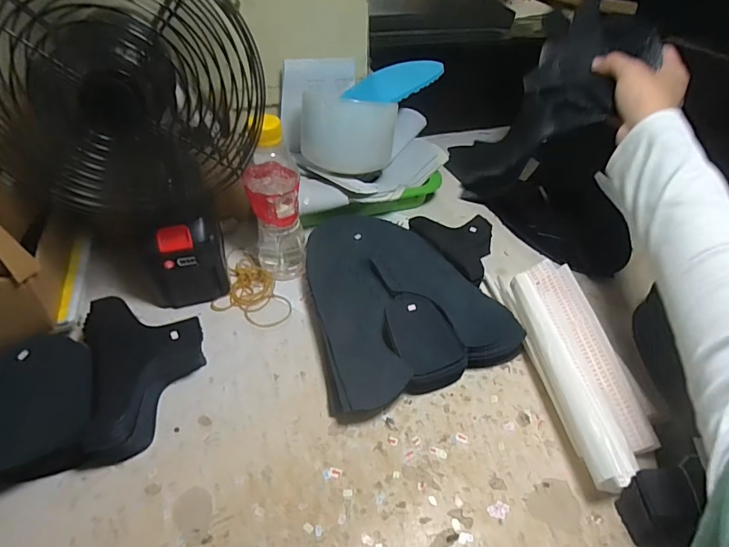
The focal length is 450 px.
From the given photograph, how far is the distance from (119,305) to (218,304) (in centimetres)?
9.9

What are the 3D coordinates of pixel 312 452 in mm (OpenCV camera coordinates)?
(-45, 156, 400)

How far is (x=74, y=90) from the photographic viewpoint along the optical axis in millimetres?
321

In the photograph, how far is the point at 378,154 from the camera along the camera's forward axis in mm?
607

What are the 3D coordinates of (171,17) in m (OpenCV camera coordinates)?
(-0.145, -0.194, 0.351)

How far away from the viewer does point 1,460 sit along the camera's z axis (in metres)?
0.38

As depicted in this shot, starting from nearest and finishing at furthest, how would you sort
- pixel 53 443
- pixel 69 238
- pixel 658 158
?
pixel 658 158 < pixel 53 443 < pixel 69 238

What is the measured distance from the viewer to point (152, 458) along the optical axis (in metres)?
0.40

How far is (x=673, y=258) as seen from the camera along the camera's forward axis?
1.031 ft

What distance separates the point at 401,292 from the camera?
47.9cm

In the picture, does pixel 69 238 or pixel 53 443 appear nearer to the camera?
pixel 53 443

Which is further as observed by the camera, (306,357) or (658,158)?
(306,357)

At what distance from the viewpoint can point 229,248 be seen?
0.58 meters

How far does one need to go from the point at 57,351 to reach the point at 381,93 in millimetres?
469

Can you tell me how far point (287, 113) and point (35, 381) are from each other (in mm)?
445

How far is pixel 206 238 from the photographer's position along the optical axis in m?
0.46

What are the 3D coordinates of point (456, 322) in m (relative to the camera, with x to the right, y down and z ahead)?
(0.092, 0.049, 0.450)

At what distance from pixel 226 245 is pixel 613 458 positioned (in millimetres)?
471

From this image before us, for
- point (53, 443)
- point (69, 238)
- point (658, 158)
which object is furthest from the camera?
point (69, 238)

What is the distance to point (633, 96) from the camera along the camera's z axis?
378 millimetres

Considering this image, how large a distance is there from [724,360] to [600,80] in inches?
11.46

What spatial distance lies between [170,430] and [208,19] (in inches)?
13.73

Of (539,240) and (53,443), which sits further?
(539,240)
